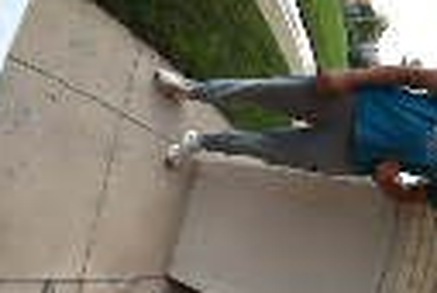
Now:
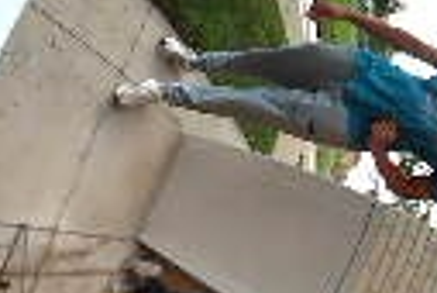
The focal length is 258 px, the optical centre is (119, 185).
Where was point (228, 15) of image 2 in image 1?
[217, 35]
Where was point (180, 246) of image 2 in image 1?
[211, 276]
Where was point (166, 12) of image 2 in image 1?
[156, 45]
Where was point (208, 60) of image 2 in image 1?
[205, 90]
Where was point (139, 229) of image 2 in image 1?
[167, 265]
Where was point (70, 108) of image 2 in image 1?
[78, 158]
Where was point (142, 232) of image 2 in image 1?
[171, 268]
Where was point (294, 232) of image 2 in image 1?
[325, 242]
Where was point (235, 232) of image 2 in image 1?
[266, 253]
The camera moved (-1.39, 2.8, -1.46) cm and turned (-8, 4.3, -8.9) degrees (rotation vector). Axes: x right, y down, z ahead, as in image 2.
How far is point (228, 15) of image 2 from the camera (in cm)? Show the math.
Match in image 1: (217, 35)
Lens distortion: too large to triangulate
Depth ≈ 149.9 cm
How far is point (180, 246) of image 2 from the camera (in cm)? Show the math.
Match in image 1: (211, 276)
Lens distortion: too large to triangulate
Depth ≈ 148.6 cm
